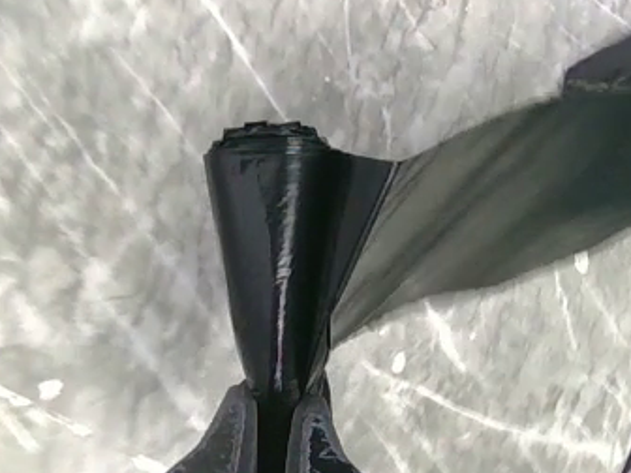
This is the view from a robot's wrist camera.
What's the spatial distance between the spot at [462, 308] and the spot at [290, 66]?
(A) 5.0 inches
(B) 2.3 inches
A
What's the spatial distance between the spot at [183, 316] and the spot at [192, 248]?
(A) 1.9 inches
(B) 1.1 inches
(C) 3.3 inches
B
What's the spatial distance between the spot at [194, 17] and the spot at [44, 181]?
(A) 3.5 inches
(B) 2.0 inches
A
Guess how far the spot at [57, 443] is from the lens.
(A) 10.5 inches
(B) 15.6 inches
A
What depth would a depth sensor at the camera report for the spot at [194, 17]?
(A) 25.6 inches
(B) 11.8 inches
B
Depth to the spot at [290, 66], please.
(A) 12.3 inches
(B) 8.1 inches
A
